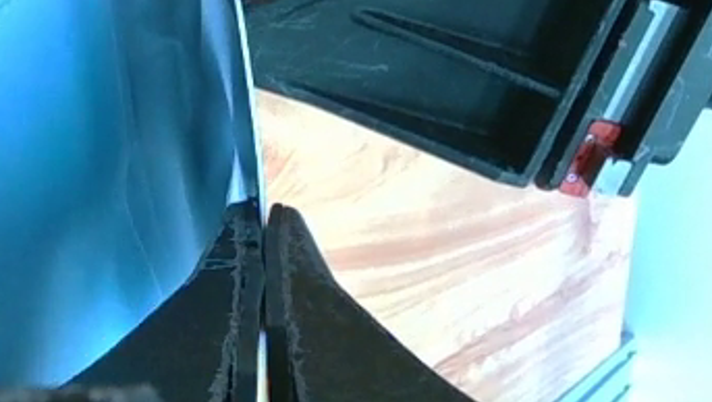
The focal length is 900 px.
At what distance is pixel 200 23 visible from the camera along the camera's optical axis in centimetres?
15.3

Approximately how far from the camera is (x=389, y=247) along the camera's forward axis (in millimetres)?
345

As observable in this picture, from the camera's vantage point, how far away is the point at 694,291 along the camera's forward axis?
2.565 feet

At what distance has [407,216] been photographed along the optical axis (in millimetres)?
356

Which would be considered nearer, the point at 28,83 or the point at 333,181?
the point at 28,83

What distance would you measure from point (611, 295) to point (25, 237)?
637 mm

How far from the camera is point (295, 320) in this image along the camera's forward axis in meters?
0.096

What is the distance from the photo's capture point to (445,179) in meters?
0.383

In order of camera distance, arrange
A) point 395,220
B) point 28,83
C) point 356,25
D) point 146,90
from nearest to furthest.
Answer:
point 28,83 → point 146,90 → point 356,25 → point 395,220

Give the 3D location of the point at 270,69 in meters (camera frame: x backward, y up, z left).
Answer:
(-0.197, 0.029, 0.019)

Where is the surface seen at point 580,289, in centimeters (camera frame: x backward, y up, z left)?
(-62.2, -5.7, -14.7)

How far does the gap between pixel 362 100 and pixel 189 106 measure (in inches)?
2.22

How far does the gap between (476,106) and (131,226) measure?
88 millimetres

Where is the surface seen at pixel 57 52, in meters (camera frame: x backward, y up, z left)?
(-0.134, 0.023, 0.046)

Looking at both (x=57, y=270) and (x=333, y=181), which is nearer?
(x=57, y=270)

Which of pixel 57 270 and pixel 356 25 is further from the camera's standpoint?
pixel 356 25

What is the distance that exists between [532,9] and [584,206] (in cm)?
41.9

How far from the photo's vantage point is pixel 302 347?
89 mm

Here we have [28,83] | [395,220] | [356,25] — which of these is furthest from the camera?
[395,220]

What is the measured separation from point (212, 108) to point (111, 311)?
3.9 cm

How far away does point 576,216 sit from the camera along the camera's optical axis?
587mm

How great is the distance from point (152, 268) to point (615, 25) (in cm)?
10.6

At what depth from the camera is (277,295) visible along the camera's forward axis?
0.338 ft
